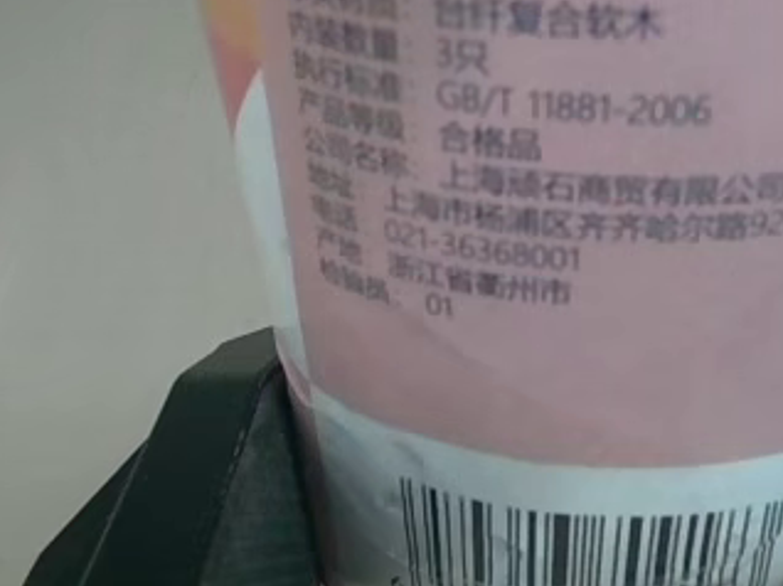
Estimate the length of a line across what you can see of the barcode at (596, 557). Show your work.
Actual size ≈ 2.5 cm
Edge pixels: (408, 547), (769, 568)
Size in pixels = √((769 - 408)² + (568 - 547)²) = 362 px
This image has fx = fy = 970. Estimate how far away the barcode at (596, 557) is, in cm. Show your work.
Depth = focal length × actual size / size in pixels = 970 × 2.5 / 362 = 6.7 cm
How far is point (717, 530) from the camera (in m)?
0.063
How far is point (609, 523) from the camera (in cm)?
6.2
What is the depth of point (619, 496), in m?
0.061
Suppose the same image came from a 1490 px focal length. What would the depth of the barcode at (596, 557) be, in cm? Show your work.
Depth = focal length × actual size / size in pixels = 1490 × 2.5 / 362 = 10.3 cm
